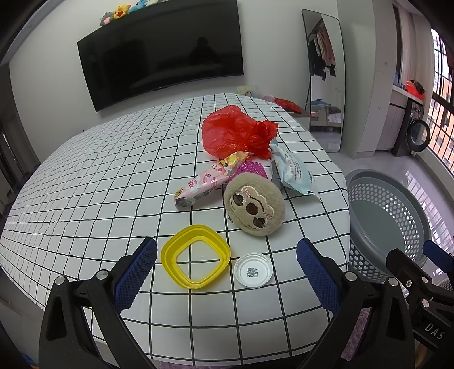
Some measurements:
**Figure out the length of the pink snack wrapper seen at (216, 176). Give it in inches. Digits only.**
4.7

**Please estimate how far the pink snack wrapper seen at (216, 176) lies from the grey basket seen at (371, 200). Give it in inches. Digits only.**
16.2

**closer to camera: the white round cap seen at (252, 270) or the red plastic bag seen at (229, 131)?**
white round cap

